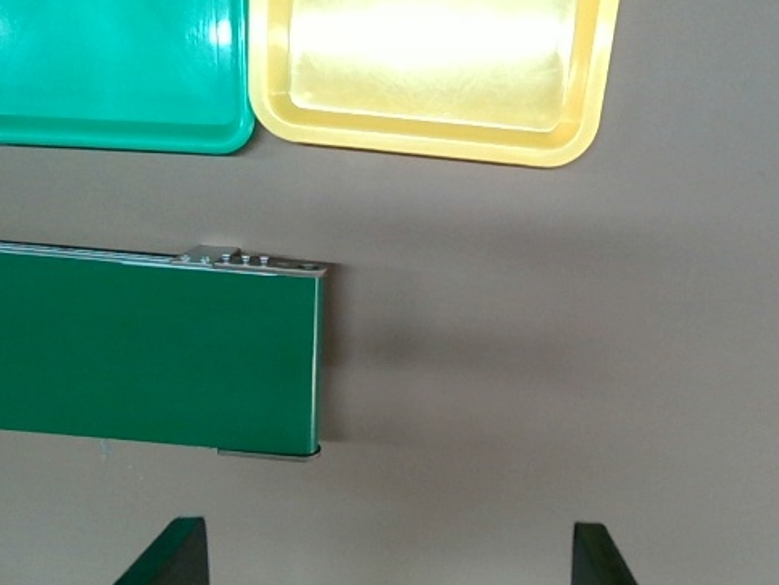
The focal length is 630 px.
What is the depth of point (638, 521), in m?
0.598
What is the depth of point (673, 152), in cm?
49.9
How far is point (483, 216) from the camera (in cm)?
51.7
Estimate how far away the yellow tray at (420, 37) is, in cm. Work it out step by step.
True size ~ 26.6 cm
Opposite edges: (250, 43), (610, 43)
Size in the image = 610 - 250 = 360 px
Distance from the camera = focal length * true size / size in the image = 630 * 26.6 / 360 = 46.5 cm
